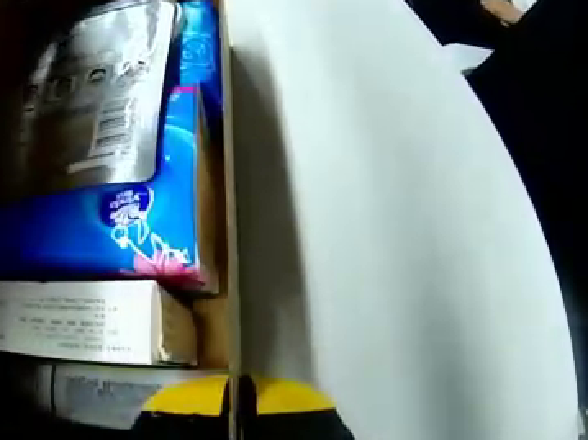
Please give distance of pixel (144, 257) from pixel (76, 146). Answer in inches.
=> 2.8 inches
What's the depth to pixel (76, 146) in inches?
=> 5.5 inches
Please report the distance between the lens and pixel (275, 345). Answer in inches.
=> 6.3 inches
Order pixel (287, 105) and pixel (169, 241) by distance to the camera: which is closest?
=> pixel (169, 241)
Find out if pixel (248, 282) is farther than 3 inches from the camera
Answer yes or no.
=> yes
